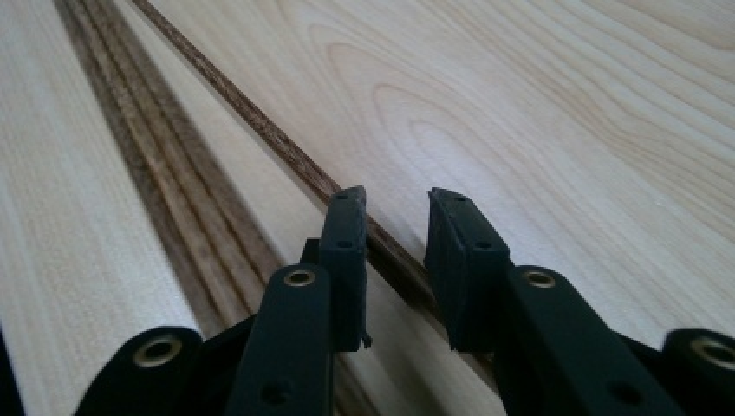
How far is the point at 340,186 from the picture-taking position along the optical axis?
0.406 feet

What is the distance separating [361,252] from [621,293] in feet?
0.264

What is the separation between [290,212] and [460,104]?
0.072 metres

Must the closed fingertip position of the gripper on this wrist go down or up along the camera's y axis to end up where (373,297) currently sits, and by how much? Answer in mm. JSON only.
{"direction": "down", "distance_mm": 19}

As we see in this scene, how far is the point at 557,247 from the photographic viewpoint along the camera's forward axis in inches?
4.40

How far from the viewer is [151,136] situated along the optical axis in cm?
13.5

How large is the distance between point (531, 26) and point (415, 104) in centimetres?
6.5

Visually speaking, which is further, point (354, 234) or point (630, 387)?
point (354, 234)

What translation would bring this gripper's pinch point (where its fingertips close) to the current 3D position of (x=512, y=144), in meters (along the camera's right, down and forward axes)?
(0.041, -0.028, 0.016)

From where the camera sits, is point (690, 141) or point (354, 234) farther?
point (690, 141)

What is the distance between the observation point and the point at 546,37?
0.152 m

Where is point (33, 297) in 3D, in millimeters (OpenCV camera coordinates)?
(-98, 27, 111)

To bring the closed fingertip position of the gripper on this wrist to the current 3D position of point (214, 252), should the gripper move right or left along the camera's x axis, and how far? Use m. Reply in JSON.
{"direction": "left", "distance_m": 0.055}

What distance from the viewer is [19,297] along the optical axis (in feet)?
0.363

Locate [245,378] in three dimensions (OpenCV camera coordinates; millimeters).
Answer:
(-16, 23, 50)

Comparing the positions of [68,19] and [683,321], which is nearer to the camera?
[683,321]

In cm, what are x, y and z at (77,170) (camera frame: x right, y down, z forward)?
(-10.1, -1.3, 13.0)

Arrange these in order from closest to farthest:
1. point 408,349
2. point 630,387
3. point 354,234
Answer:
point 630,387 → point 354,234 → point 408,349

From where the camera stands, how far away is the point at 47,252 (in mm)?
117

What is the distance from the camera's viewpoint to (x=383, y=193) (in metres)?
0.122

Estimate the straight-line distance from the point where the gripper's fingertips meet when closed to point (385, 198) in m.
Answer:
0.013

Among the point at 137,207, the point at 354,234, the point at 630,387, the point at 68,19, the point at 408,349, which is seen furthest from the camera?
the point at 68,19

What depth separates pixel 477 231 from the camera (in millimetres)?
77

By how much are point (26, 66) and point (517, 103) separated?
0.644ft

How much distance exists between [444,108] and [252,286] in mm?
90

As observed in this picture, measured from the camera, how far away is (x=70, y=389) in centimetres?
9.9
